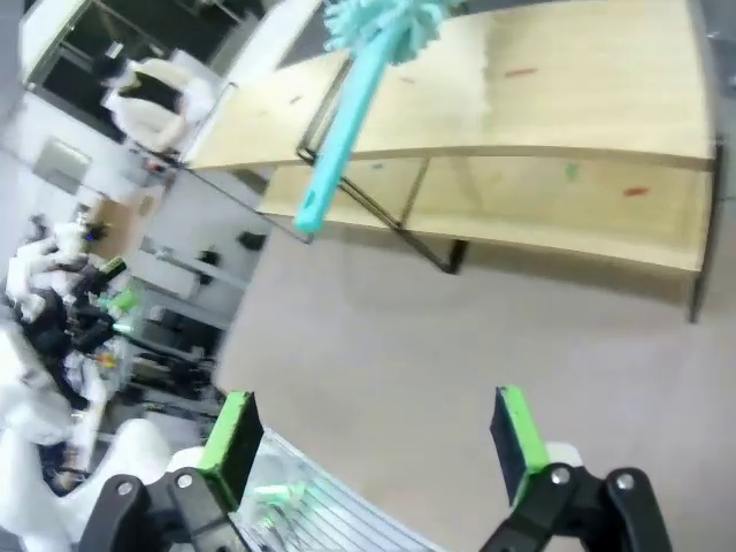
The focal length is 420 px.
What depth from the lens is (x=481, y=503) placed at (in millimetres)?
531

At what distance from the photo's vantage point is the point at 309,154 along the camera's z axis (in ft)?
1.481

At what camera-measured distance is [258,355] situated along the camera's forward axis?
963 mm

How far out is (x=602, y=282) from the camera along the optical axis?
0.533 m

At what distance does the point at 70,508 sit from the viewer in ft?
2.106

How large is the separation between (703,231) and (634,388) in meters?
0.230

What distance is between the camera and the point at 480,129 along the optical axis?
0.325 metres

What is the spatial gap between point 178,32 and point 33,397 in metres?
6.553

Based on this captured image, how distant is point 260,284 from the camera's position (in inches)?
41.55

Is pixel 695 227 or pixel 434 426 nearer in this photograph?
pixel 695 227

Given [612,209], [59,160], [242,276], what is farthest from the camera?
[59,160]

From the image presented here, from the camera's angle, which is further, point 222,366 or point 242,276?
point 242,276

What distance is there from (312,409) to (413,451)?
25.0 centimetres

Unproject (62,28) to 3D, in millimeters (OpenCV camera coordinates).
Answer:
(-4295, -3583, 3887)

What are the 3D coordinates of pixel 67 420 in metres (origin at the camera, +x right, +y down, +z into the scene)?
(-0.460, 0.209, 0.495)

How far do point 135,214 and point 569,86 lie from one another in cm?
227.3

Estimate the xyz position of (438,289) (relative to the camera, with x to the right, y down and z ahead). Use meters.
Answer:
(0.120, 0.010, 0.709)

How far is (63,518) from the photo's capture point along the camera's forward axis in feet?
2.028

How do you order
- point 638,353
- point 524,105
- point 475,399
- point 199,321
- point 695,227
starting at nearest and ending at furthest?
point 524,105, point 695,227, point 638,353, point 475,399, point 199,321

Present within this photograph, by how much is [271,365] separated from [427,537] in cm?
51.9

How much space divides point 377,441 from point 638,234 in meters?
0.519

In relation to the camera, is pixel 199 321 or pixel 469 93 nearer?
pixel 469 93

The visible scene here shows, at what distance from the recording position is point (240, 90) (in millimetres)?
735
